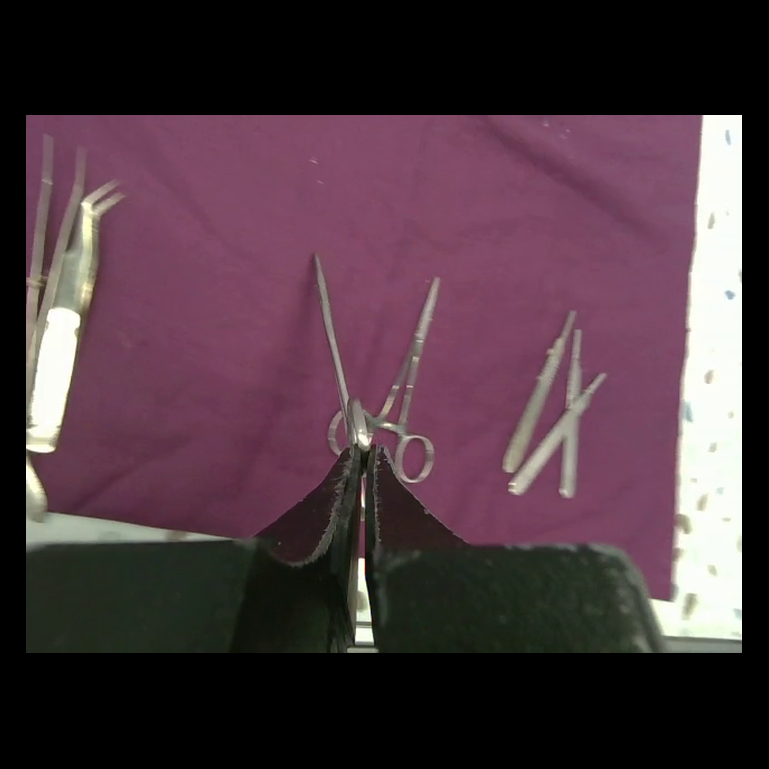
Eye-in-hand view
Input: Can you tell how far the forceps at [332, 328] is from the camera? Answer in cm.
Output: 24.0 cm
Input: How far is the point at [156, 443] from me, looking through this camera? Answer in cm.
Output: 19.6 cm
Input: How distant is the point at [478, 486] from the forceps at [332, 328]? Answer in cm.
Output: 13.4 cm
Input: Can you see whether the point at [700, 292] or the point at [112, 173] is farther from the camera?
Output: the point at [700, 292]
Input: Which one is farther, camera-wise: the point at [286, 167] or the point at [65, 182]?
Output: the point at [286, 167]
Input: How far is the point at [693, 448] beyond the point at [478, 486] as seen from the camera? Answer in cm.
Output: 11.3 cm
